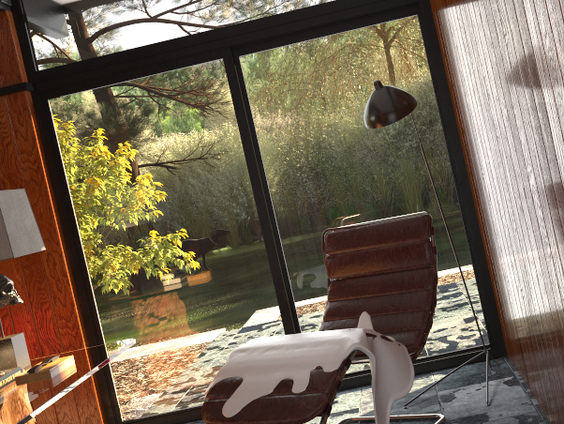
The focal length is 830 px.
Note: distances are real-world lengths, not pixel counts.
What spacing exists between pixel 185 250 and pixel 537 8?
2.94m

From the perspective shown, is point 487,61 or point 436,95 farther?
point 436,95

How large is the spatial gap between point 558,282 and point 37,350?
3091mm

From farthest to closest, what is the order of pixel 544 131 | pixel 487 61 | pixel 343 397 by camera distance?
pixel 343 397 > pixel 487 61 > pixel 544 131

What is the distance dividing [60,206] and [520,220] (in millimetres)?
2657

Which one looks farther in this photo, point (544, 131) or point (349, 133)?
point (349, 133)

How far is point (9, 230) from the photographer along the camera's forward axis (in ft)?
11.1

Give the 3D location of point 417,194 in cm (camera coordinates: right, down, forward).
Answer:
(72, -9, 441)

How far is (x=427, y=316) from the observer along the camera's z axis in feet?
11.7

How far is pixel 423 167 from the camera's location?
173 inches

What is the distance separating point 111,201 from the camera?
4.56 metres

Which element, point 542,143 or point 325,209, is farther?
point 325,209

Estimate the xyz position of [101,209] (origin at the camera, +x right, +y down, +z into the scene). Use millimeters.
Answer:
(-973, -14, 4569)

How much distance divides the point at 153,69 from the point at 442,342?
2134 mm

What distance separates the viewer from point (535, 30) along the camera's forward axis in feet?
6.43

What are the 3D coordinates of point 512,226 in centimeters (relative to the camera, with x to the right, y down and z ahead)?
(87, 6, 310)

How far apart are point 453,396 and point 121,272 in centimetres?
190

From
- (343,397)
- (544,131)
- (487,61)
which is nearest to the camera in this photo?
(544,131)

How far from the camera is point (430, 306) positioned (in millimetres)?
3597

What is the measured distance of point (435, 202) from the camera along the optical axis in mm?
4397

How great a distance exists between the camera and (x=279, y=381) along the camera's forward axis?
3021 millimetres

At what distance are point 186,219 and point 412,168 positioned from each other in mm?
1245

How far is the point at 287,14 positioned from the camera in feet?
14.3
